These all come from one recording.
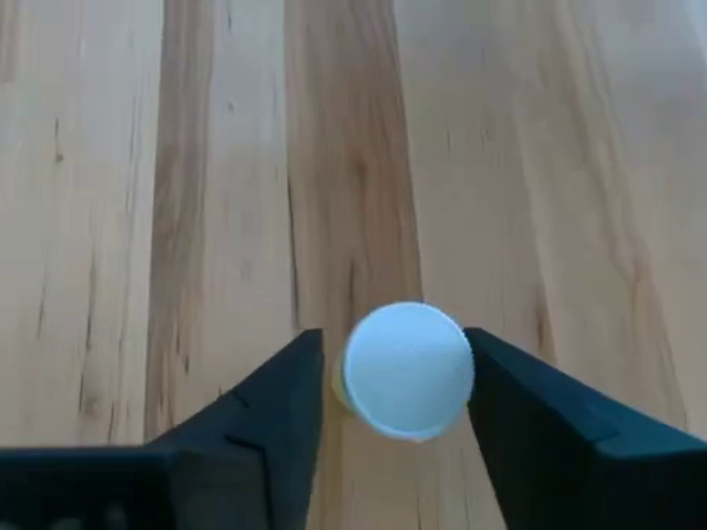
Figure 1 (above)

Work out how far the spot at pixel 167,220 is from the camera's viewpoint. 6.1 inches
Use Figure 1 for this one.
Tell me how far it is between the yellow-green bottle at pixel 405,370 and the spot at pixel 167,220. 3.9 inches
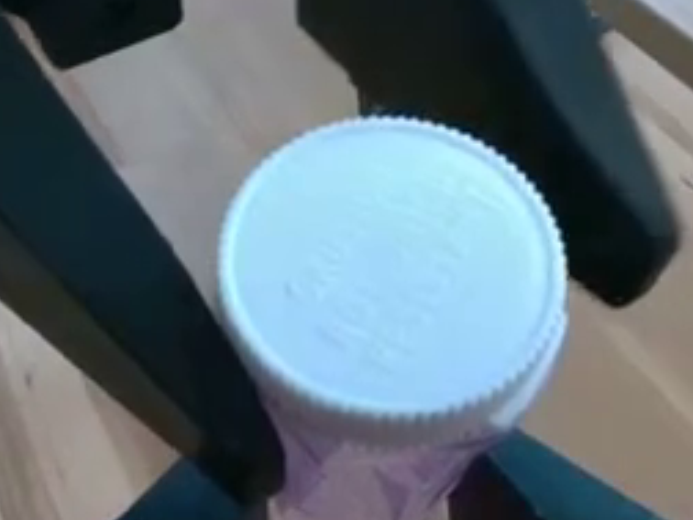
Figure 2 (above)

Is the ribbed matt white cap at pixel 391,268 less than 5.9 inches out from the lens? Yes
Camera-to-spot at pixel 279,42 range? 17.7 inches
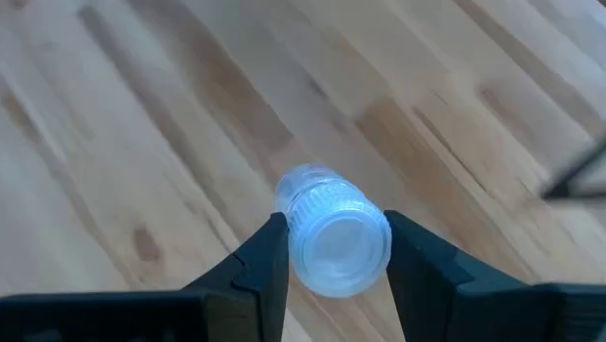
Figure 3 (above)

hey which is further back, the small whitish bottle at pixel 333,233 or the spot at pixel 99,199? The spot at pixel 99,199
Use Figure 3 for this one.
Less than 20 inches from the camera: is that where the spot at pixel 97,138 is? Yes
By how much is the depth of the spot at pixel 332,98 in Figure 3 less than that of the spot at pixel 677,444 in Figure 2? 1.6 inches
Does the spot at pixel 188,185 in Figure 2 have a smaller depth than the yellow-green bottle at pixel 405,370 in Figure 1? No
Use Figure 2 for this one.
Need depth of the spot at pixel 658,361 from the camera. 12.8 inches
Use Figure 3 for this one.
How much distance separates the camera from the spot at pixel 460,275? 2.5 inches
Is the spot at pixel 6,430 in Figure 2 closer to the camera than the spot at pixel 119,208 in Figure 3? No
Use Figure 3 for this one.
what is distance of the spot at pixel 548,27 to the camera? 10.0 inches
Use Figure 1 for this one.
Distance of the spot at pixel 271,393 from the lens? 2.8 inches
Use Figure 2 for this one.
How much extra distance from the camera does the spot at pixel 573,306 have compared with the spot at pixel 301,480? 10.0 inches
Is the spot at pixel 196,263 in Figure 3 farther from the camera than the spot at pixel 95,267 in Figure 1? Yes
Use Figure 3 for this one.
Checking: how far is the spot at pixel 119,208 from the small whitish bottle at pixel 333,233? 9.4 inches
